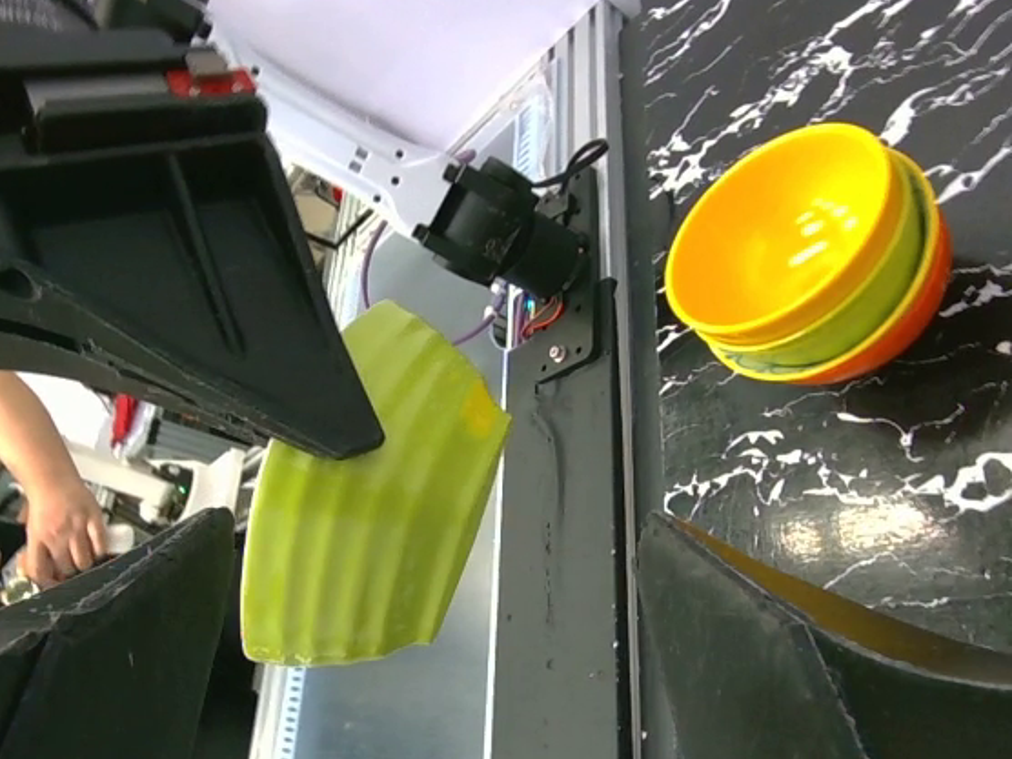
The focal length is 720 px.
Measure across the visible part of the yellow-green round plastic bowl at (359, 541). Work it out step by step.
True span ~ 9.7 cm
Edges: (314, 662), (427, 324)
Span in pixels = sqrt((427 - 314)**2 + (662 - 324)**2) = 356 px
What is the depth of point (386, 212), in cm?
52.1
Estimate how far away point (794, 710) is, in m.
0.084
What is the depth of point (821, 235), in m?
0.344
